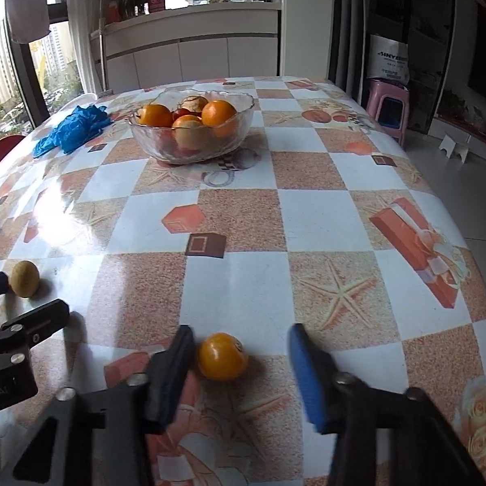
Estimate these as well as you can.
To reach the orange at pixel (x=222, y=357) in this image, which way should the blue cloth at pixel (x=84, y=124) go vertically?
down
To get the blue cloth at pixel (x=84, y=124) over to the orange at pixel (x=222, y=357), would it have to go right or left in the image?
right
Measured from the camera, is the blue cloth at pixel (x=84, y=124) closer or farther than the orange at pixel (x=222, y=357)?
farther
Is the orange at pixel (x=222, y=357) less than 11 mm wide from edge to edge? (Y/N)
N
